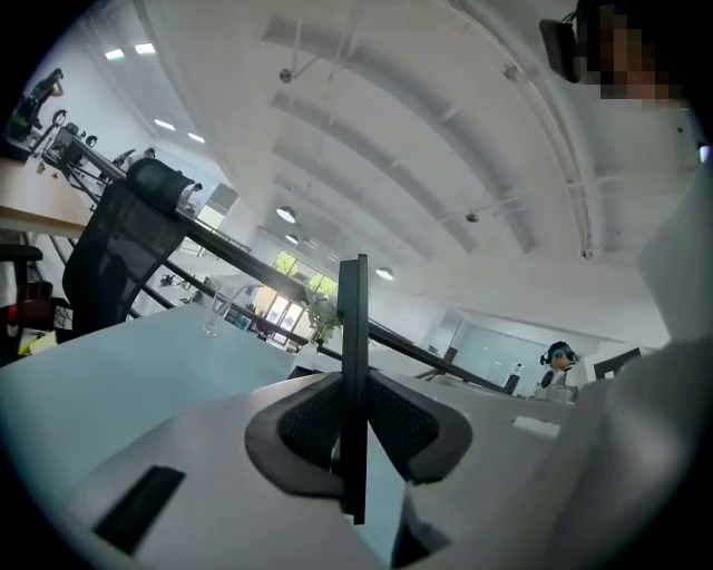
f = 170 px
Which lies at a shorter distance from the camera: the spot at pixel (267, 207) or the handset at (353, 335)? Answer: The handset at (353, 335) sits closer.
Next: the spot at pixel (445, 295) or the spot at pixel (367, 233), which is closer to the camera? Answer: It's the spot at pixel (445, 295).
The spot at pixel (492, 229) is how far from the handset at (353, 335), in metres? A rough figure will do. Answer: Best guess: 3.9 metres.
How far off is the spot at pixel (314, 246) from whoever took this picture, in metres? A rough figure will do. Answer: Somewhere near 6.8 metres.
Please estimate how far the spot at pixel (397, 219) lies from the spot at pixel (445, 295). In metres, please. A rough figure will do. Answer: About 2.4 metres apart.
